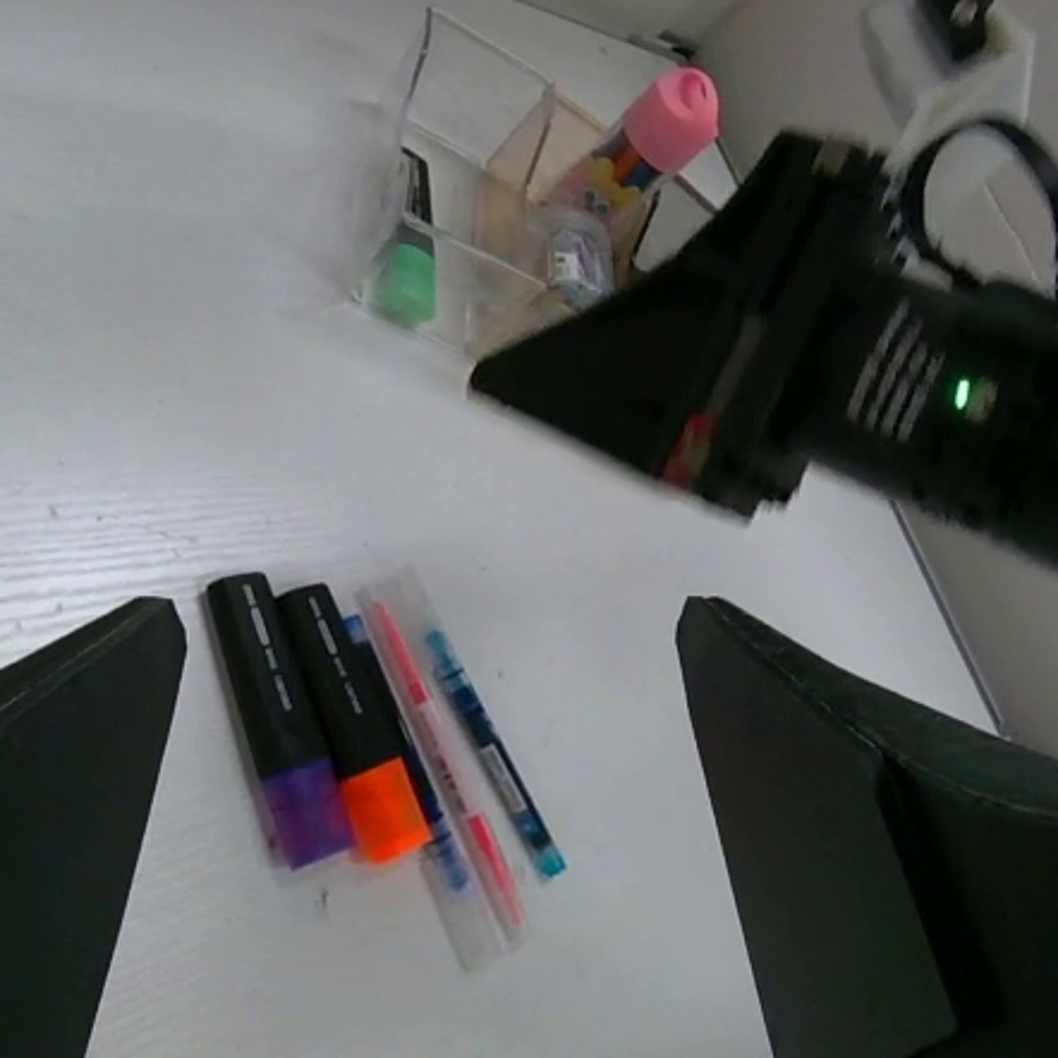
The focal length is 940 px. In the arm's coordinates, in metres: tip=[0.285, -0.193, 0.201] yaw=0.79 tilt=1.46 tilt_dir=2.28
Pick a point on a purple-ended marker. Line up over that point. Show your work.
Purple-ended marker: at (274, 728)
Going straight down, the gripper lands at: (80, 835)
Offset right in the image ≈ 0.053 m
Offset up in the image ≈ 0.040 m
Image right, in the arm's axes = (cos(yaw), sin(yaw)) = (cos(0.79), sin(0.79)) = (0.704, 0.710)
Image up, in the arm's axes = (-sin(yaw), cos(yaw)) = (-0.710, 0.704)
Move = offset right · image right + offset up · image up = 0.053 · (0.704, 0.710) + 0.040 · (-0.710, 0.704) = (0.009, 0.066) m
New position = tip + move = (0.285, -0.193) + (0.009, 0.066) = (0.294, -0.127) m
Distance to move = √(0.009² + 0.066²) = 0.067 m
Lined up before the move (within 0.02 m)? 0.067 ≥ 0.02, so no
